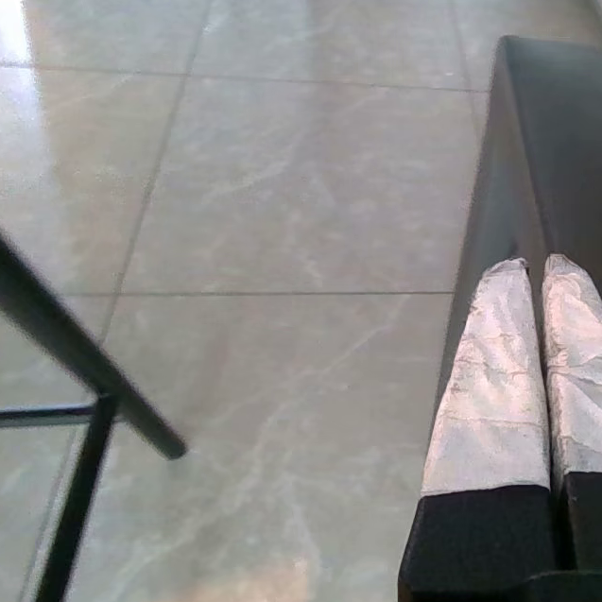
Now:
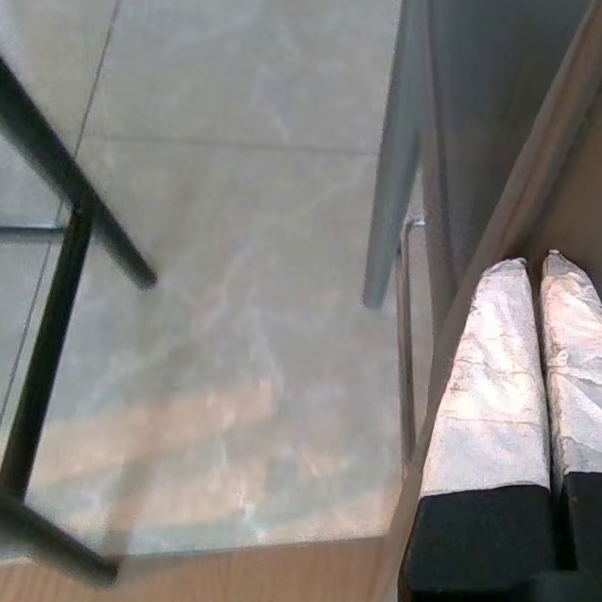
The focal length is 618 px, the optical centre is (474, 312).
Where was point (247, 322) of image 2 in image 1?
[280, 491]
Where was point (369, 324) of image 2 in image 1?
[412, 485]
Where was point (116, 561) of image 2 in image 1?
out of view
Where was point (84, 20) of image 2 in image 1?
[125, 182]
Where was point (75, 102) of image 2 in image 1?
[111, 263]
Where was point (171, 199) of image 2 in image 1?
[203, 358]
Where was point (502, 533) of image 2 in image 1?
on the gripper
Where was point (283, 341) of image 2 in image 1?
[320, 511]
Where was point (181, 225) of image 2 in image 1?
[213, 385]
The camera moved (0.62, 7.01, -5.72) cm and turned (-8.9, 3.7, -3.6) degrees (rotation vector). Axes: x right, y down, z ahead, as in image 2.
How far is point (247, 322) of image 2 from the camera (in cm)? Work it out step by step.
In image 1: (280, 491)
Lens distortion: small
Without the rotation = (280, 491) rotated by (8.9, -3.7, 3.6) degrees = (234, 380)
Shift in y = 380 - 322 = 58 px
Pixels from centre = 380 - 312 = 68 px
Depth = (focal length × move down - pixels from centre × move ahead) / shift = (618 × 7.01 - 68 × (-5.72)) / 58 = (4332.18 - (-388.96)) / 58 = 4721.14 / 58 = 81.4 cm
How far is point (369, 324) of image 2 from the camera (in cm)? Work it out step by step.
In image 1: (412, 485)
Lens distortion: small
Without the rotation = (412, 485) rotated by (8.9, -3.7, 3.6) degrees = (366, 381)
Shift in y = 381 - 324 = 57 px
Pixels from centre = 381 - 312 = 69 px
Depth = (focal length × move down - pixels from centre × move ahead) / shift = (618 × 7.01 - 69 × (-5.72)) / 57 = (4332.18 - (-394.68)) / 57 = 4726.86 / 57 = 82.9 cm
